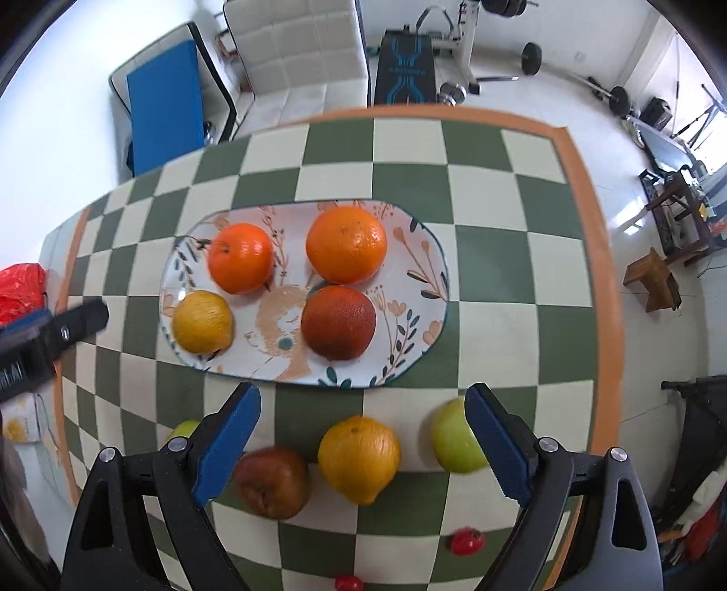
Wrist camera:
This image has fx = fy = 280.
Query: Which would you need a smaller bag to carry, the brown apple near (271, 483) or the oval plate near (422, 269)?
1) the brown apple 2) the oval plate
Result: 1)
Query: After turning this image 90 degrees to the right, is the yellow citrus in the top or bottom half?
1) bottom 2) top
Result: 2)
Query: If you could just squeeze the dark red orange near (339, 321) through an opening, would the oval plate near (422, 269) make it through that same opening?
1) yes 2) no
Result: 2)
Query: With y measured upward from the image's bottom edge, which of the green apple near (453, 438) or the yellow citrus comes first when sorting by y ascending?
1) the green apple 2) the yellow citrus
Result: 1)
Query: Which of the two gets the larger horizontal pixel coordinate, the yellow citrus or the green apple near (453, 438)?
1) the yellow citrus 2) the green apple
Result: 2)
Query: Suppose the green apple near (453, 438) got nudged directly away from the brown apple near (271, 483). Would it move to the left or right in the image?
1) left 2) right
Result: 2)
